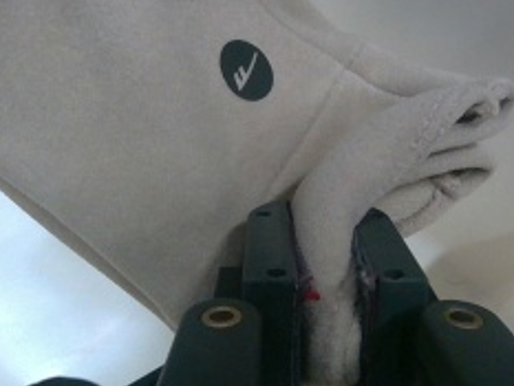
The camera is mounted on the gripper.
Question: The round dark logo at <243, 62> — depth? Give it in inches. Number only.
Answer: 5.7

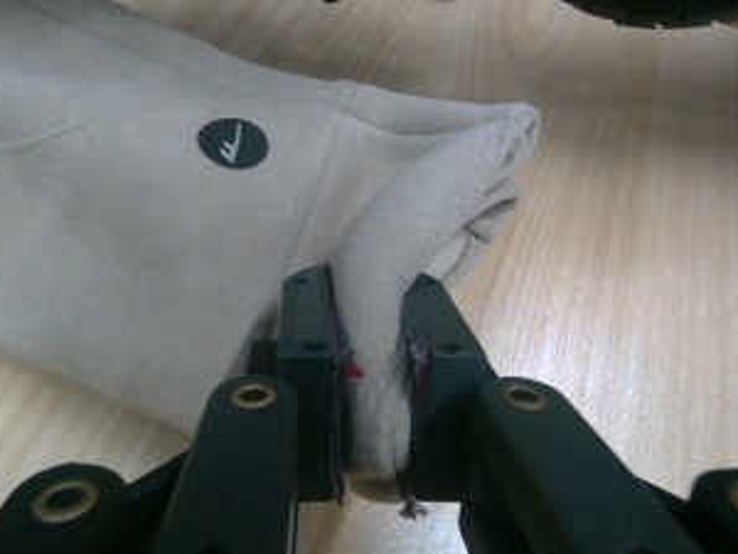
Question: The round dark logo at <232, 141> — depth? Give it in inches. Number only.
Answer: 6.0

